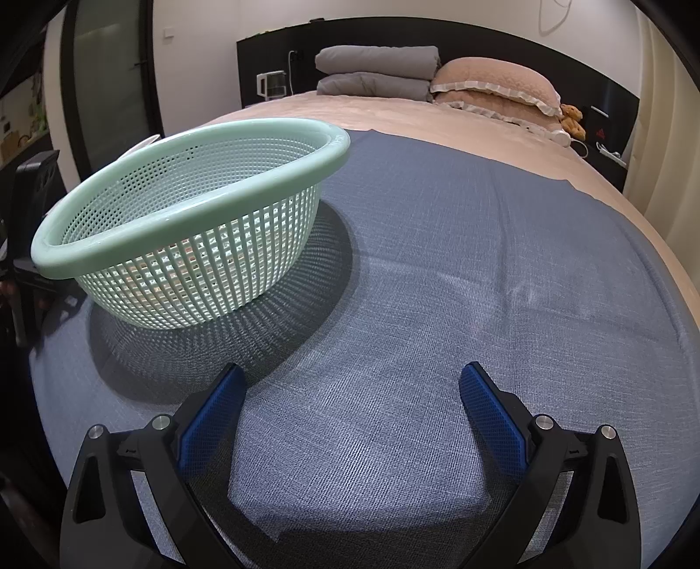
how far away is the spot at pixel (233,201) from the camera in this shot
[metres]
0.071 m

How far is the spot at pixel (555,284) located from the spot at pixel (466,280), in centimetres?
7.4 cm

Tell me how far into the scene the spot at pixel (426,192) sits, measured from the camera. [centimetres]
23.3 cm

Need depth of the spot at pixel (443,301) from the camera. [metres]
0.139 m

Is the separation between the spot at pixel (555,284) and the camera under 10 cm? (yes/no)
no

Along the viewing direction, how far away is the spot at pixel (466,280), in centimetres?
15.0 cm

